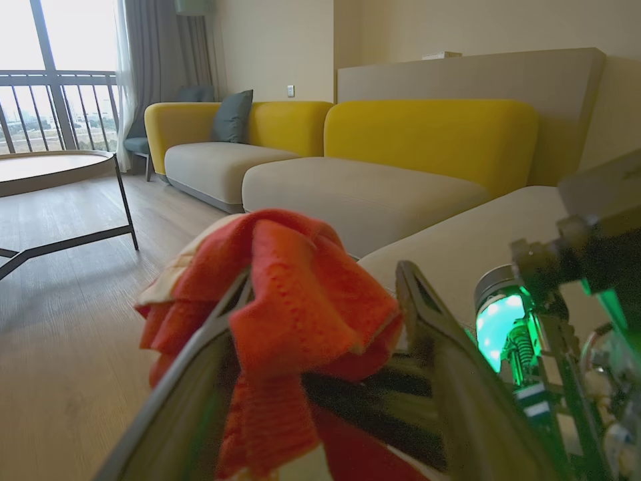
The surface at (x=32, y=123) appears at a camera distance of 2.65 m.
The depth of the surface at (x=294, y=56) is 2.30 m.
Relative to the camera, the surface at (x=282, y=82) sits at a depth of 2.46 m.
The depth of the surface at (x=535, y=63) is 1.24 m.
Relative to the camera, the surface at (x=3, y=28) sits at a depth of 2.34 m.
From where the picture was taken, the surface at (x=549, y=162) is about 1.30 m away.
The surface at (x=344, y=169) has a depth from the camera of 1.45 m.
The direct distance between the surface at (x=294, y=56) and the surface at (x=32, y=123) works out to 2.22 m.
